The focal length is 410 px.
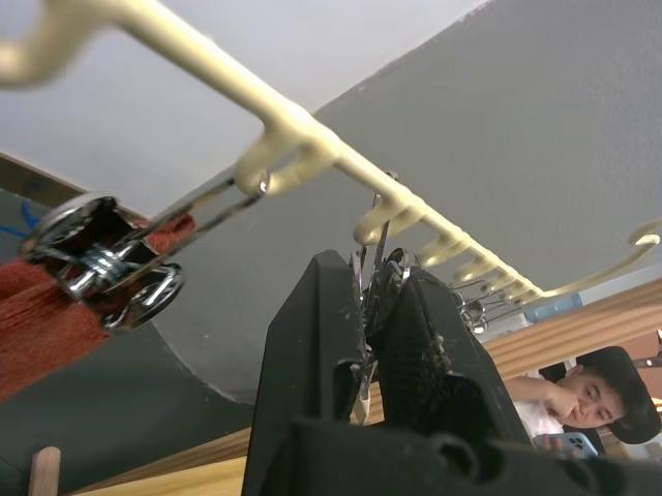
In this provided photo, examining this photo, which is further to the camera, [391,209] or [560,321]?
[560,321]

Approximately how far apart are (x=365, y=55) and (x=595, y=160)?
0.418 metres

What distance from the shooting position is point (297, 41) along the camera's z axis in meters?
0.671

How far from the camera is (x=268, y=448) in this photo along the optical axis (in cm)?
6.1

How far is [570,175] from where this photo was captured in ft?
2.061

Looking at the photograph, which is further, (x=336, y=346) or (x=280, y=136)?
(x=280, y=136)

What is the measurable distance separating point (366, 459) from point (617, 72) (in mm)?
754

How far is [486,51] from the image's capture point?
67.9 centimetres

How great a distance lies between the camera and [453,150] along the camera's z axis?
0.702 m

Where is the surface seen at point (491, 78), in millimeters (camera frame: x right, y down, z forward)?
(267, -281, 674)

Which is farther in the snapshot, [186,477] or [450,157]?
[450,157]

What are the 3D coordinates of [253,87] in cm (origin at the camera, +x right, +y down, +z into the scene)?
(-1.6, -3.3, 8.4)

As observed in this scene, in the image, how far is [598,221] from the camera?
616 mm

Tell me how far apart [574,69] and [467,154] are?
0.652 ft

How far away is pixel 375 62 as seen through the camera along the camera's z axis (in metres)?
0.750

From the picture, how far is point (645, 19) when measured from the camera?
58.9 centimetres

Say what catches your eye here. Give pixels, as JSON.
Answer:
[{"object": "clip", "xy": [374, 272]}]

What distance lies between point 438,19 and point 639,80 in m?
0.326
